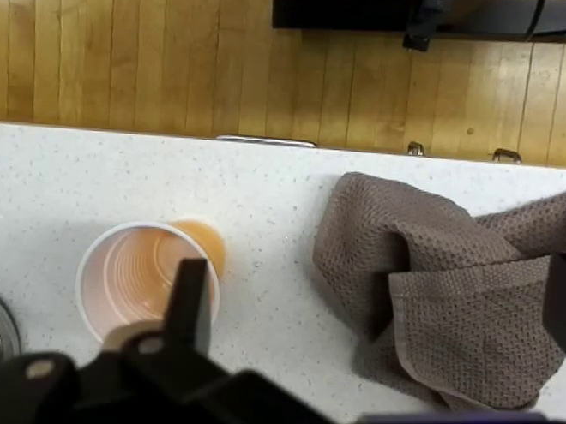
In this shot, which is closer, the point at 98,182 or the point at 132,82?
the point at 98,182

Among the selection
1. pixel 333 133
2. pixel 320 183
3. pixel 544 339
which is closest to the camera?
pixel 544 339

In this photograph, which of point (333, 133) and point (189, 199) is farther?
point (333, 133)

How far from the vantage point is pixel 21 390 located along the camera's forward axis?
10.1 centimetres

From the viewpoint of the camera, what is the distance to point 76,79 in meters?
1.408

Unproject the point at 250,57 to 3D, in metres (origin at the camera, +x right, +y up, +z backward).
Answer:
(-0.071, 0.337, -1.373)

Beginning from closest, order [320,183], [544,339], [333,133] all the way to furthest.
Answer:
[544,339]
[320,183]
[333,133]

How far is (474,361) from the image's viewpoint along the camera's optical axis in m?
0.455

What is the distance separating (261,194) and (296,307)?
0.311ft

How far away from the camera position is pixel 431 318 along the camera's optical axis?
42.5 cm

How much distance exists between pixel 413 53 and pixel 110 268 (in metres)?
1.064

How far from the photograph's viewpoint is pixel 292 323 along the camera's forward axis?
50.6cm

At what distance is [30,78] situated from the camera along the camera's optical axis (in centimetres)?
141.4

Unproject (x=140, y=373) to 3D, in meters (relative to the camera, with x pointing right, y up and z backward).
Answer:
(-0.025, -0.028, -0.107)

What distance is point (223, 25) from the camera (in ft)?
4.485

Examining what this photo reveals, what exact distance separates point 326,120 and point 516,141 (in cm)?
40.4

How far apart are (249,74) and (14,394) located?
132.2 centimetres

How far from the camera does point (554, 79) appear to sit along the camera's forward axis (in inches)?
52.28

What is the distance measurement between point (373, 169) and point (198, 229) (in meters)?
0.142

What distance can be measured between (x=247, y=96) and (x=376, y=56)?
0.289 m

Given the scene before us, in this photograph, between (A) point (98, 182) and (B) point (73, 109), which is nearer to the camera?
(A) point (98, 182)

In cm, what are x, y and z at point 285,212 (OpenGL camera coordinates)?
(0.1, 0.0, -49.7)

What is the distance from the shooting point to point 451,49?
1.335 m
